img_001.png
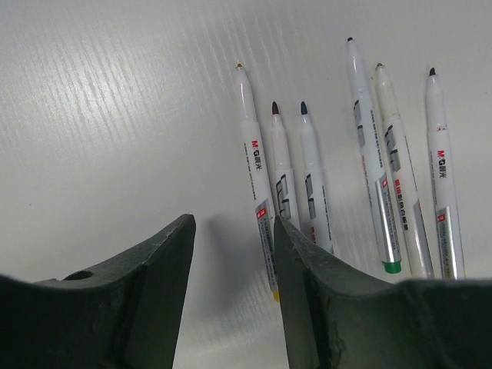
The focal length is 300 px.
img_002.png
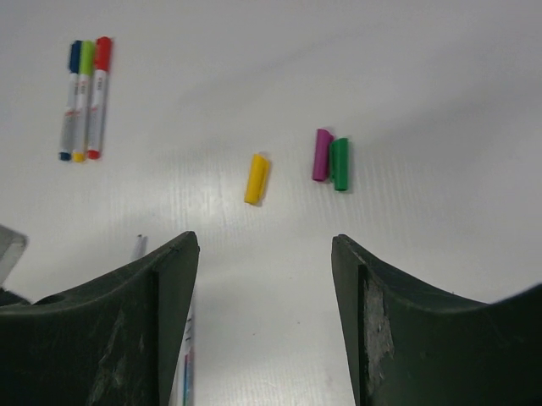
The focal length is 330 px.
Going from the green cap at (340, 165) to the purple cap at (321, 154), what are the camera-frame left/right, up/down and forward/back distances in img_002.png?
left 14 millimetres, then up 9 millimetres, then forward 6 millimetres
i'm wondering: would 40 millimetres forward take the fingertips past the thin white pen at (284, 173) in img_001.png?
yes
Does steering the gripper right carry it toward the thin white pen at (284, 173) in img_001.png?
yes
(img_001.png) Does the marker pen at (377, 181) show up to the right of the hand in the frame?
yes
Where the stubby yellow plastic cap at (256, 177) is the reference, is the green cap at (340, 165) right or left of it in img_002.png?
right
